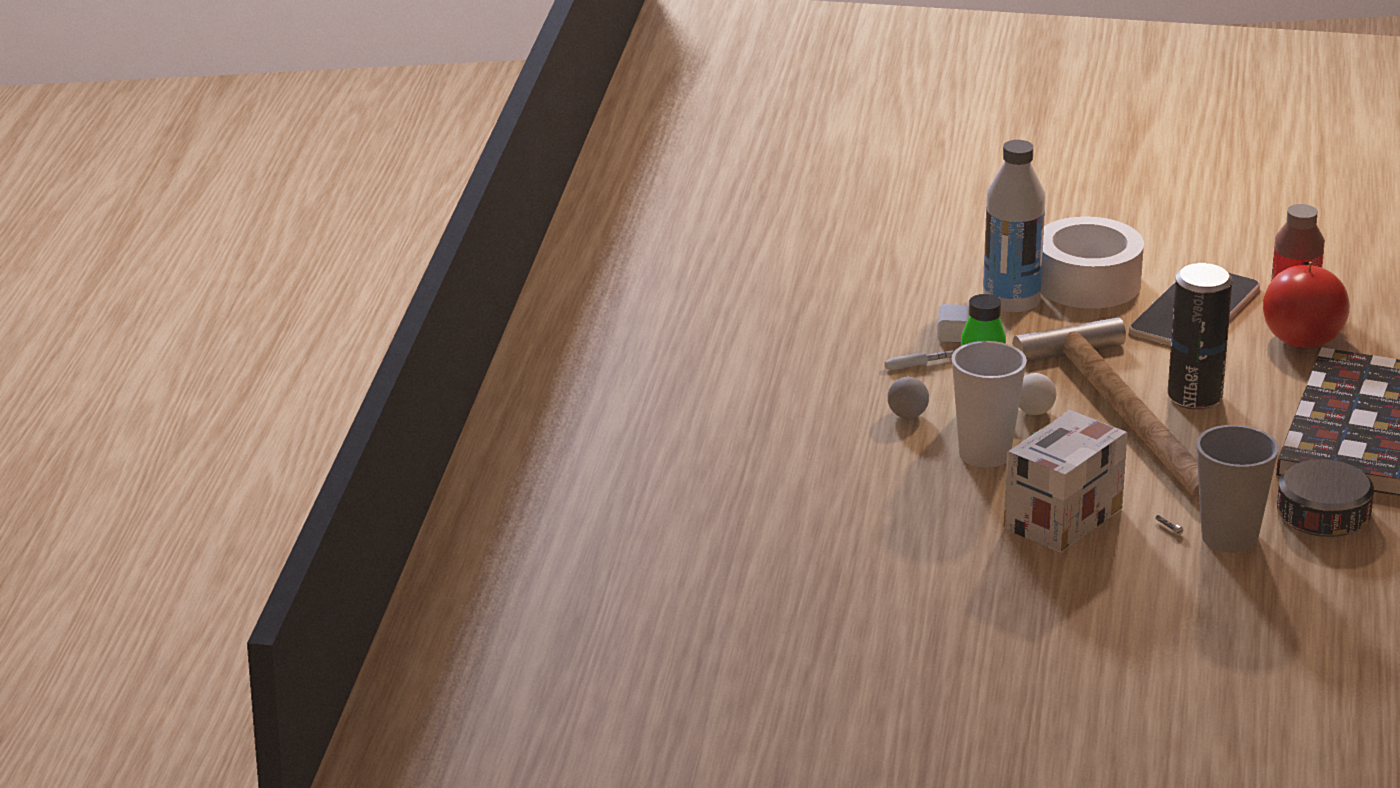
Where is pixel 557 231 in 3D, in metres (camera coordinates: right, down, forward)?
(-0.149, -0.170, 3.723)

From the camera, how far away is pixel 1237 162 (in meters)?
3.859

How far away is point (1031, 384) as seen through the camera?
11.053 ft

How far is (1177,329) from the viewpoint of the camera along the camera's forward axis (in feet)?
11.047

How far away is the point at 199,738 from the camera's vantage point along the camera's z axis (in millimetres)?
4522

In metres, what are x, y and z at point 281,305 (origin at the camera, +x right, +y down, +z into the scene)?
(-0.648, -0.137, 5.516)

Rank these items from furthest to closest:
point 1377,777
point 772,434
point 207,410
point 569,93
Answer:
point 207,410 > point 569,93 > point 772,434 > point 1377,777

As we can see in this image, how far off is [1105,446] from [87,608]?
78.96 inches

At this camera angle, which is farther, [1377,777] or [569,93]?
[569,93]

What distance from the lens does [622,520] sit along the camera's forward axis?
3230mm

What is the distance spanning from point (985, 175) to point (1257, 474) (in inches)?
30.98

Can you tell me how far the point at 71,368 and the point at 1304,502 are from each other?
2.621 m

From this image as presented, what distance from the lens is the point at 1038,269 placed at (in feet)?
11.673

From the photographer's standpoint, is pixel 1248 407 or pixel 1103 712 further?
pixel 1248 407

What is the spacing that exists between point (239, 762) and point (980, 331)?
1.518 meters

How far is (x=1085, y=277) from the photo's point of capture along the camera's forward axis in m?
3.557

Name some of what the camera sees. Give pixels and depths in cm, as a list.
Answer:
- box (1065,480): 314.2 cm
- cup (1234,484): 313.5 cm

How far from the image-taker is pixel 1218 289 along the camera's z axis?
10.935ft
